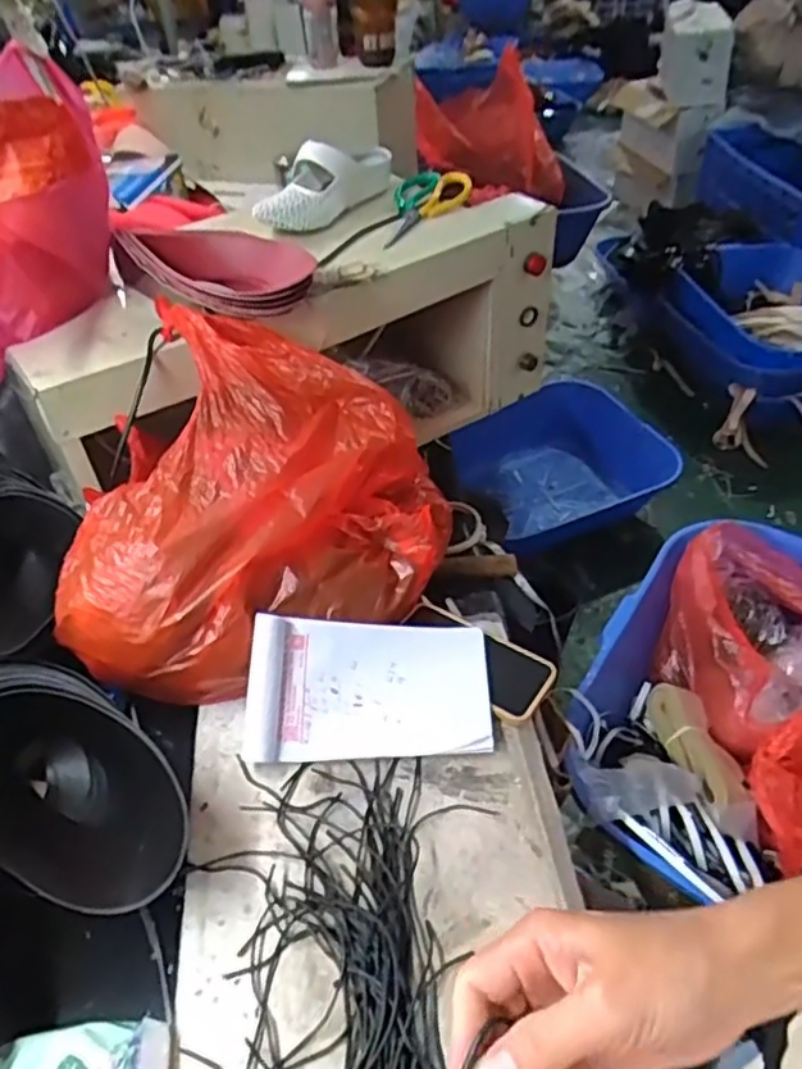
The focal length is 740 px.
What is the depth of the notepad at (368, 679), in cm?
69.7
